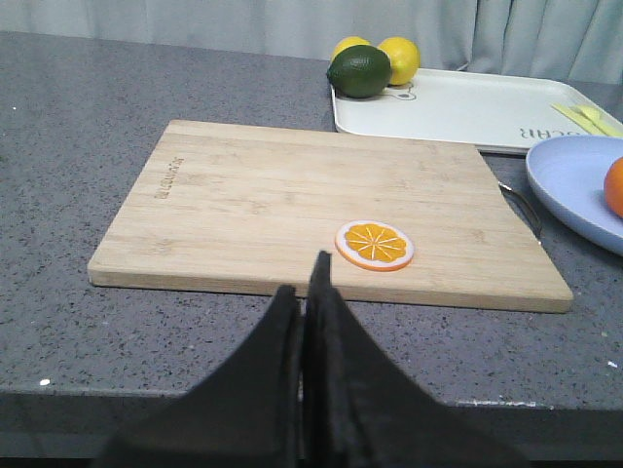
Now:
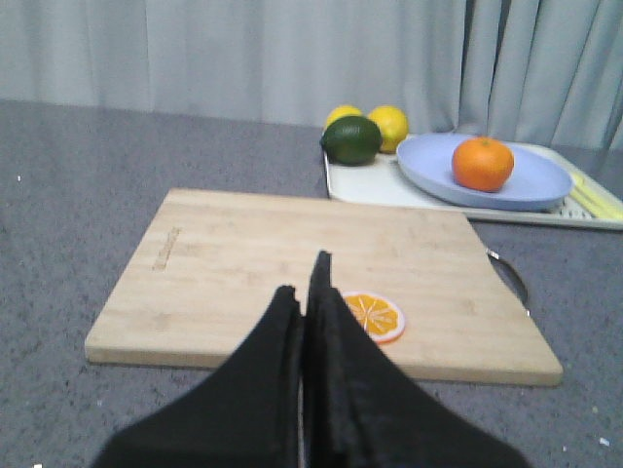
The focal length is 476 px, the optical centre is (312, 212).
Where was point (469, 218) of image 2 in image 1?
[481, 151]
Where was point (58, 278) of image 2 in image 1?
[59, 205]
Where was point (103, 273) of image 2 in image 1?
[105, 201]
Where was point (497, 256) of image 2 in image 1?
[510, 188]
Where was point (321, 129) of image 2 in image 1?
[328, 61]
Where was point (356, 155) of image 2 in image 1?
[364, 88]
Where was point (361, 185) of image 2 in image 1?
[369, 119]
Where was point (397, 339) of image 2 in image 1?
[405, 266]
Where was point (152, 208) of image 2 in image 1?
[153, 139]
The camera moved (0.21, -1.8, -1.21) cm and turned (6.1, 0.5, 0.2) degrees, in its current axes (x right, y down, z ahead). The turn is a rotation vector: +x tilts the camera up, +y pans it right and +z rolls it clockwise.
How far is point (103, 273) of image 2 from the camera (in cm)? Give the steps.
In image 1: (105, 201)
Lens distortion: small
Without the rotation = (105, 201) rotated by (-6.1, -0.5, -0.2) degrees = (99, 253)
Parallax in y = 253 - 273 = -20 px
Pixels from centre = 253 - 212 = 41 px
Depth = (focal length × move down - pixels from centre × move ahead) / parallax = (476 × (-1.8) - 41 × (-1.21)) / (-20) = (-856.8 - (-49.61)) / (-20) = -807.19 / (-20) = 40.4 cm
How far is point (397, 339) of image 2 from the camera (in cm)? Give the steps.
In image 1: (405, 266)
Lens distortion: small
Without the rotation = (405, 266) rotated by (-6.1, -0.5, -0.2) degrees = (403, 318)
Parallax in y = 318 - 339 = -21 px
Pixels from centre = 318 - 212 = 106 px
Depth = (focal length × move down - pixels from centre × move ahead) / parallax = (476 × (-1.8) - 106 × (-1.21)) / (-21) = (-856.8 - (-128.26)) / (-21) = -728.54 / (-21) = 34.7 cm
